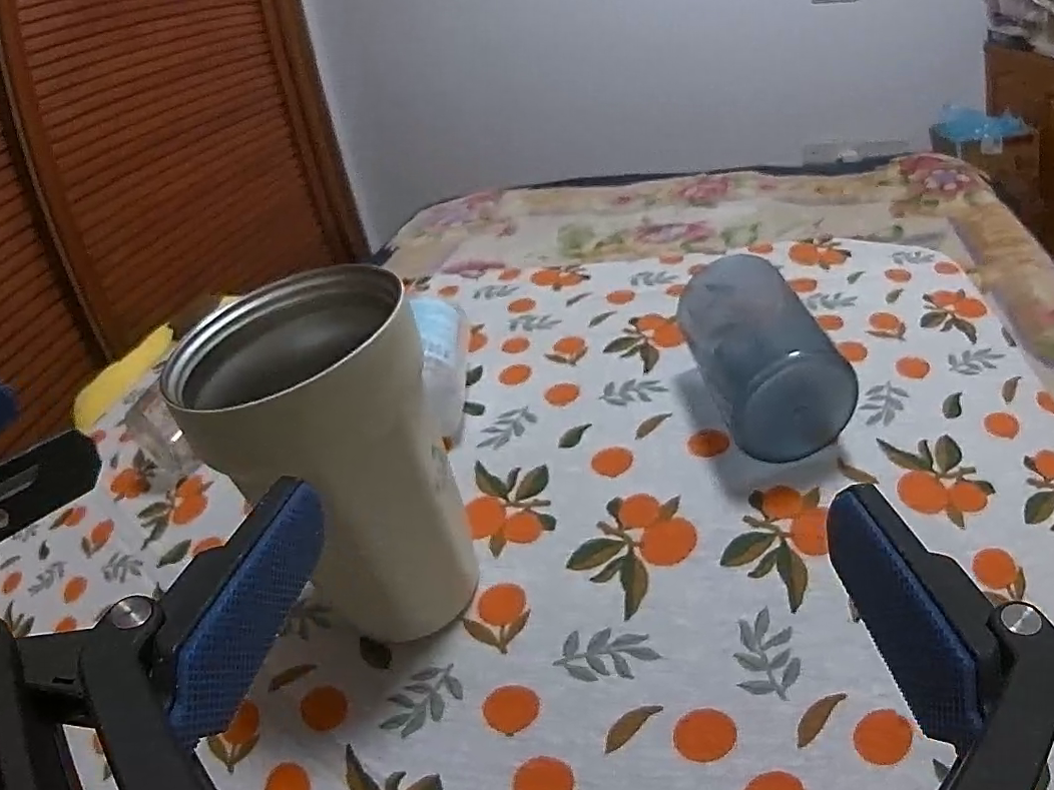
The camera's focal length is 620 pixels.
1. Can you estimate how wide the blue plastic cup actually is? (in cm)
6.0 centimetres
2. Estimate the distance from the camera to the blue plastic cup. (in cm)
25.5 centimetres
